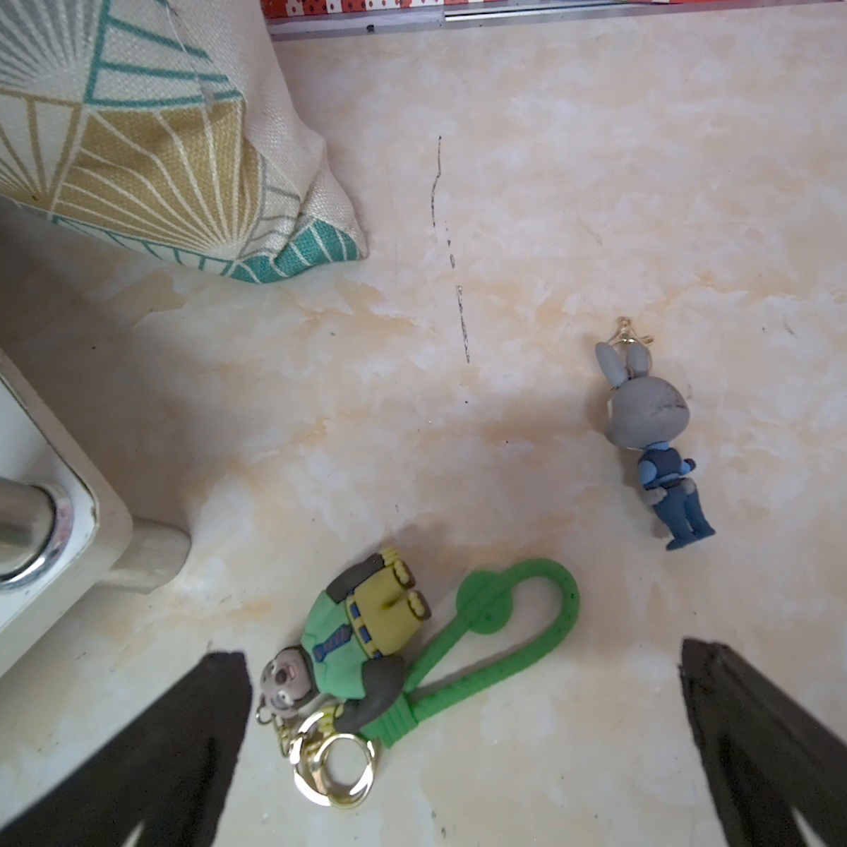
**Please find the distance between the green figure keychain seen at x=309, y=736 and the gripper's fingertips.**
11.2 centimeters in a straight line.

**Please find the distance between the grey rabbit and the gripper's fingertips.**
13.2 centimeters in a straight line.

